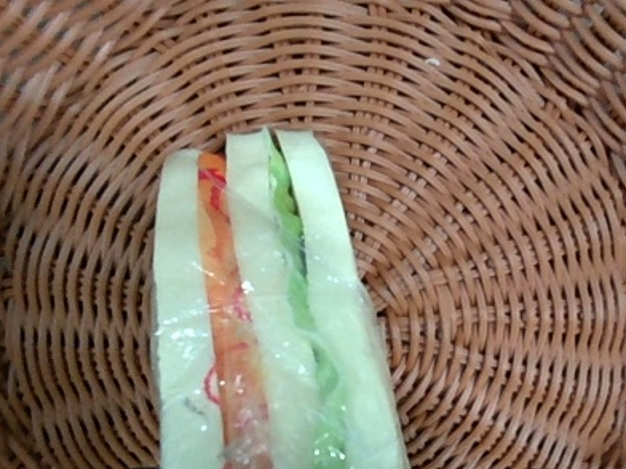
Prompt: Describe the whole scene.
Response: A sandwich in clear plastic wrap lies in a brown woven basket. It has three pale slices of bread, with an orange filling between two of them and a green, leafy-looking filling between the other pair. The basket's weave fills the rest of the view.

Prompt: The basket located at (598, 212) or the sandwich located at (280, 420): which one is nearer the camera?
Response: the sandwich

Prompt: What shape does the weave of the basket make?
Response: The weave forms curved, concentric rings crossed by strands that fan out from a center.

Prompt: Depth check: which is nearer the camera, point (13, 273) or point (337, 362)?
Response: point (337, 362)

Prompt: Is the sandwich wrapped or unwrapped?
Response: Wrapped in clear plastic

